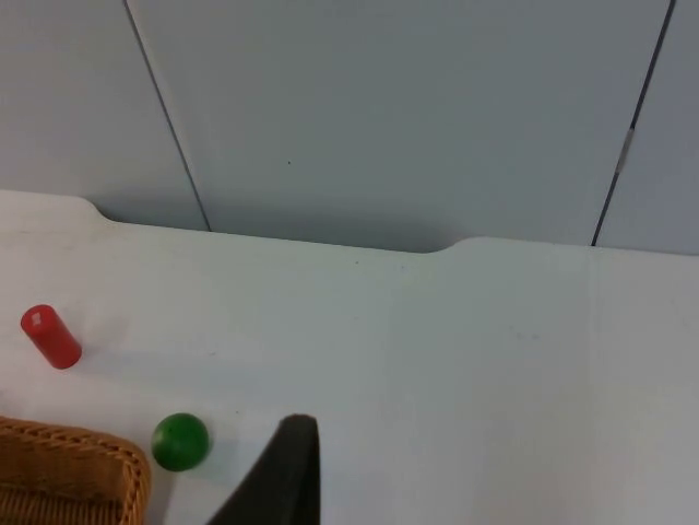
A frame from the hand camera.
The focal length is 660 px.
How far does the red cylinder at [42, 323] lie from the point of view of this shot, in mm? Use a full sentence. In camera coordinates, the red cylinder at [42, 323] has a depth of 563 mm.
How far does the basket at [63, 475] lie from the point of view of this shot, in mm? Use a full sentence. In camera coordinates, the basket at [63, 475] has a depth of 508 mm.
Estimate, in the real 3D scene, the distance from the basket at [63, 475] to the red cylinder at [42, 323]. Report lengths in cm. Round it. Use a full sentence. A straight line from the basket at [63, 475] to the red cylinder at [42, 323] would be 13 cm long.
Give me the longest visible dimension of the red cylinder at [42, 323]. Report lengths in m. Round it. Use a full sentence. Along its longest axis, the red cylinder at [42, 323] measures 0.07 m.
